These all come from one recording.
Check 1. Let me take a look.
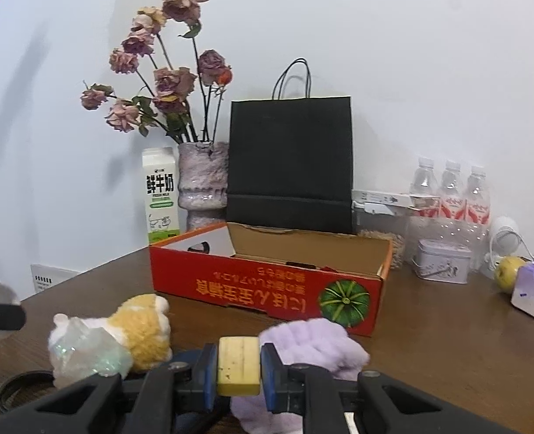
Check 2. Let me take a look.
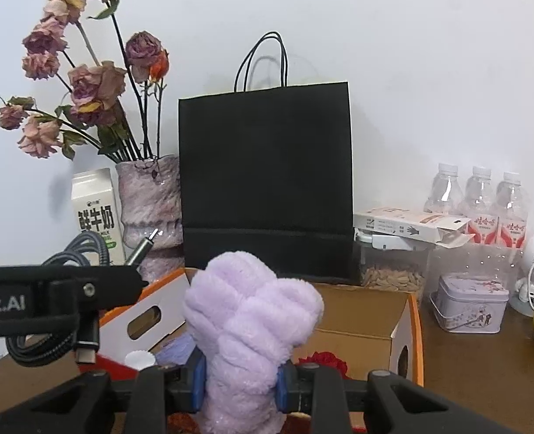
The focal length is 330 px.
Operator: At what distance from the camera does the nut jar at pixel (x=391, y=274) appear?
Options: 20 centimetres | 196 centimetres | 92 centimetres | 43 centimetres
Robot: 43 centimetres
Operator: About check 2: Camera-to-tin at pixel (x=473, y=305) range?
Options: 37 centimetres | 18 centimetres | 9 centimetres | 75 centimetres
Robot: 37 centimetres
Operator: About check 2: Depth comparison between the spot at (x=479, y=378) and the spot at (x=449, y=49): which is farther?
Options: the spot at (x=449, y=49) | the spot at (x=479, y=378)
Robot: the spot at (x=449, y=49)
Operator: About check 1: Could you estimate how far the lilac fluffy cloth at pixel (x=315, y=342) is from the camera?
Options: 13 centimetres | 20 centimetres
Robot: 20 centimetres
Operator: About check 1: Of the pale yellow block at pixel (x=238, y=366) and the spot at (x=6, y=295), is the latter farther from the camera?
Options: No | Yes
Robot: Yes
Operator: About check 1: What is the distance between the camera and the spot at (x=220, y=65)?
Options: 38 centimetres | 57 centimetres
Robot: 57 centimetres
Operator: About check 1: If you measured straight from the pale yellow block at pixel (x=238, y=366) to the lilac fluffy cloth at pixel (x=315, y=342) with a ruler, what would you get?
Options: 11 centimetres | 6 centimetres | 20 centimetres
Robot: 11 centimetres
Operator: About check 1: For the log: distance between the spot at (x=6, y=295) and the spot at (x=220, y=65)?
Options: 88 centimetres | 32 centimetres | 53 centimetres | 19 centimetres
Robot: 53 centimetres
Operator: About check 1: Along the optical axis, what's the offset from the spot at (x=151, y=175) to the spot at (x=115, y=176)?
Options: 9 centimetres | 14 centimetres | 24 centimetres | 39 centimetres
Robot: 24 centimetres
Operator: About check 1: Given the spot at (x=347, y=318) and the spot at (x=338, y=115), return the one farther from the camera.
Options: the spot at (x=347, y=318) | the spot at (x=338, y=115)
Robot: the spot at (x=338, y=115)
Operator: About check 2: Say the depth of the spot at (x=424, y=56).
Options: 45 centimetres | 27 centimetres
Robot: 45 centimetres
